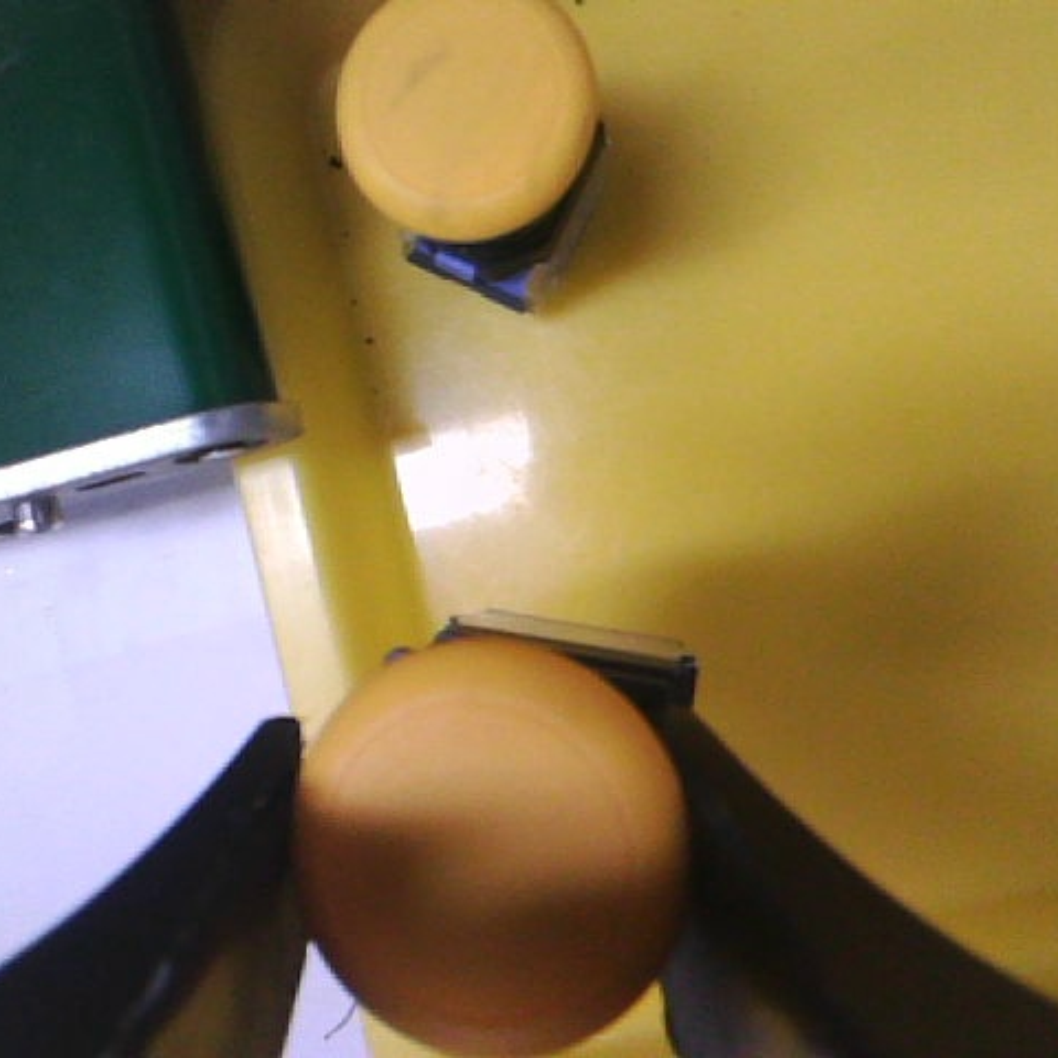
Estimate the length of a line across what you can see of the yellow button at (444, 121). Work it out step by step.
Actual size ≈ 3.9 cm
Edges: (338, 121), (596, 121)
Apparent size = 596 − 338 = 258 px
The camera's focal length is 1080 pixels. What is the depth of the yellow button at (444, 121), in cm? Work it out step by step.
Depth = focal length × actual size ÷ apparent size = 1080 × 3.9 ÷ 258 = 16.3 cm
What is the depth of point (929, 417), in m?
0.222
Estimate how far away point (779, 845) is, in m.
0.085
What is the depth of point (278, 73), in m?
0.222
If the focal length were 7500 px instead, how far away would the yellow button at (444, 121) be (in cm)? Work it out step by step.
Depth = focal length × actual size ÷ apparent size = 7500 × 3.9 ÷ 258 = 113.4 cm
